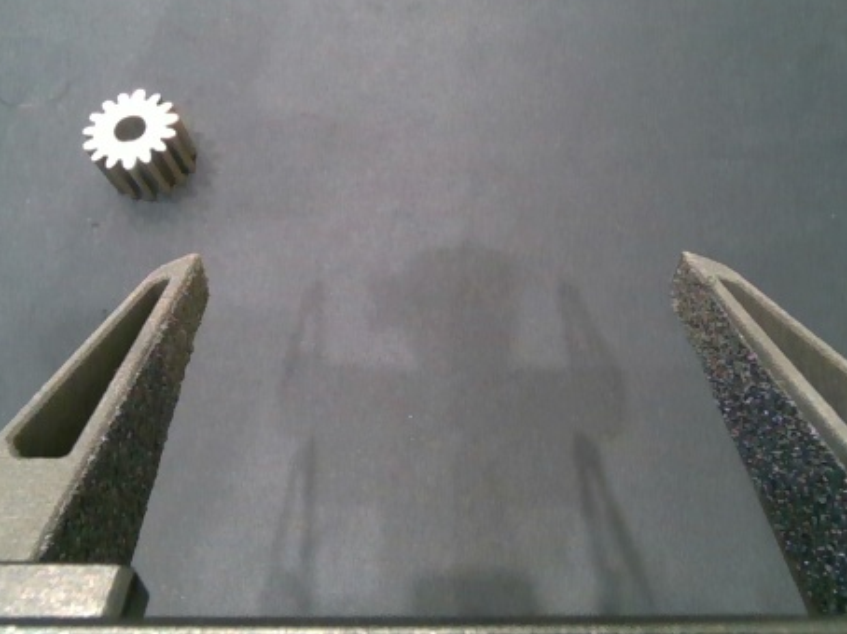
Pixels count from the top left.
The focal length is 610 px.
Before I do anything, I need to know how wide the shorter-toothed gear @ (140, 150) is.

39 millimeters

